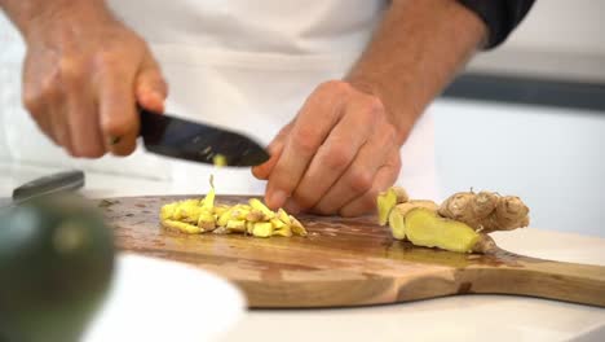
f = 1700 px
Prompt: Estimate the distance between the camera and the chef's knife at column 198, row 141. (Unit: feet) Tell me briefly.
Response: 4.3 feet from the camera.

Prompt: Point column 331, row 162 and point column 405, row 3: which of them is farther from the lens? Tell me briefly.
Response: The more distant is point column 405, row 3.

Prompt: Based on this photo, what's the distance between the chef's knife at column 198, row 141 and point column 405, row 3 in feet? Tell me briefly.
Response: I get 1.3 feet.

